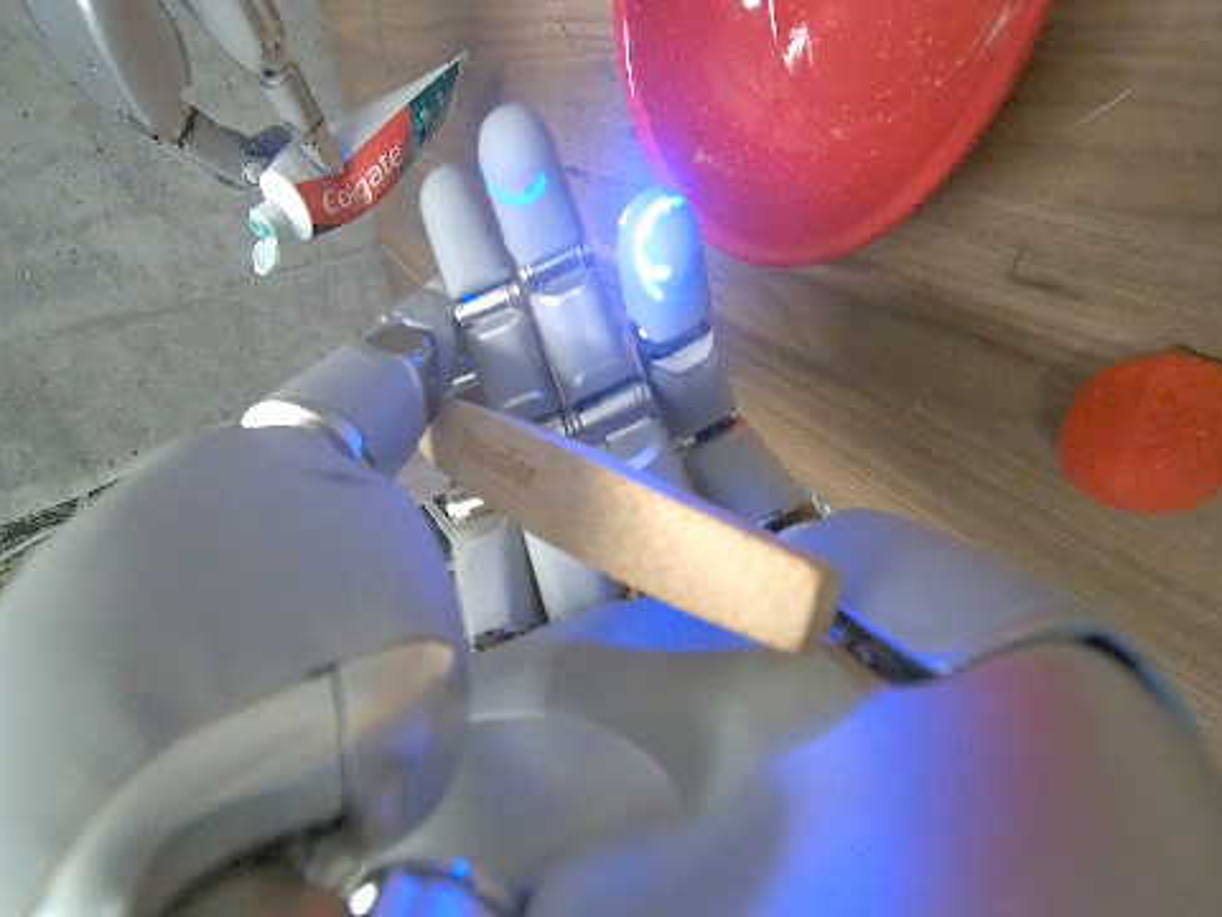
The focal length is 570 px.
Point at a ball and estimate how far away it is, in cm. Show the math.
Position in the image: (1164, 426)
Edges: (1164, 350), (1164, 513)
Size in the image = 513 - 350 = 163 px
True size ≈ 4.3 cm
Distance = focal length × true size / size in the image = 570 × 4.3 / 163 = 15.0 cm
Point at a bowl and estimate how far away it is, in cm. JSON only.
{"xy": [841, 103], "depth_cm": 22.4}
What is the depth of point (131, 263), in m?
0.774
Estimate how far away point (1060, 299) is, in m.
0.189
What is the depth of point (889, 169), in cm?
19.9
